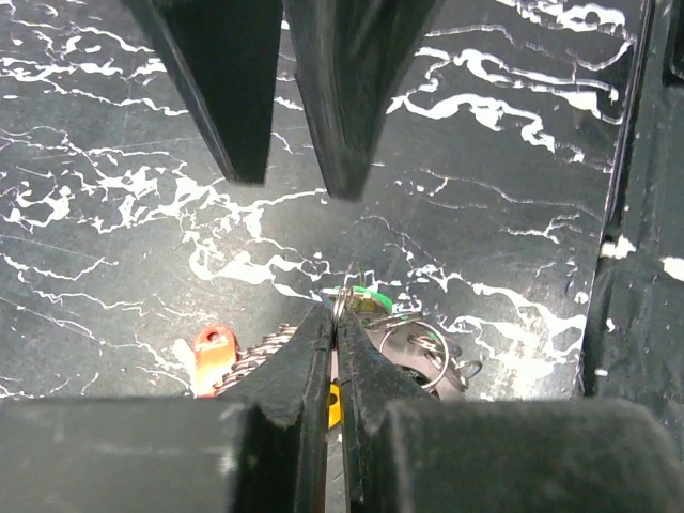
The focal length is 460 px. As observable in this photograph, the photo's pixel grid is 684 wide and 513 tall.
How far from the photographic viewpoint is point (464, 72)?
311 millimetres

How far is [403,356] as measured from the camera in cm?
15.2

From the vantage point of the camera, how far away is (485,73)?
0.31 metres

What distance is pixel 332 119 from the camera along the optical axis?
10.7 cm

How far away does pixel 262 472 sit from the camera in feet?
0.14

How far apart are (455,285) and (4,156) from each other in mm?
311

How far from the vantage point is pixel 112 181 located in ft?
0.97

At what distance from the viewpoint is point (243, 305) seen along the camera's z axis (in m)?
0.25

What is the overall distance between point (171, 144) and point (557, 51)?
267 millimetres

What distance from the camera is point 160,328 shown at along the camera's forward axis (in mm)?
251

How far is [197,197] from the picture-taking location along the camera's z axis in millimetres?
286

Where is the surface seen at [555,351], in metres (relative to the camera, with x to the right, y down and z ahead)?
(0.107, 0.047, 0.230)

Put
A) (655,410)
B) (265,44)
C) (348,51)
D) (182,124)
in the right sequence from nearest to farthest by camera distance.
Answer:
(348,51), (265,44), (655,410), (182,124)

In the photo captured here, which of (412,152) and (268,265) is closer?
(268,265)

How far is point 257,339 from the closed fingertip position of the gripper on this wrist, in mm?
107

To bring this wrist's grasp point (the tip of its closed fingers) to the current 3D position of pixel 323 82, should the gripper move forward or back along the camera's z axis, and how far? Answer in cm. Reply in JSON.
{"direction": "back", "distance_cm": 4.8}

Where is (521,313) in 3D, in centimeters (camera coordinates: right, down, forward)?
(9.3, 3.0, 23.9)

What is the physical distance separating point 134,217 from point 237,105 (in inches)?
7.15

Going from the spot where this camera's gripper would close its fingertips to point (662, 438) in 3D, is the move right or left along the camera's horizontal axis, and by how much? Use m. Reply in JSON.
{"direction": "right", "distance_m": 0.025}

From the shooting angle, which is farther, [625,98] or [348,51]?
[625,98]

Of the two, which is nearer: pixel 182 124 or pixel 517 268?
pixel 517 268

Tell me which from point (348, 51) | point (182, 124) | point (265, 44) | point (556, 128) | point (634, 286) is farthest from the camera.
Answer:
point (182, 124)

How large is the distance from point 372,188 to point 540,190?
98 millimetres

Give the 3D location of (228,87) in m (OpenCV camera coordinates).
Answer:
(-0.031, -0.047, 0.128)

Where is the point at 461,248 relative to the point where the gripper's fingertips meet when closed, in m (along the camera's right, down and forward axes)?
(0.069, -0.024, 0.108)

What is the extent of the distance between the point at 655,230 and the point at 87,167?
34.9cm

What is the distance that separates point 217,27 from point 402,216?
167 mm
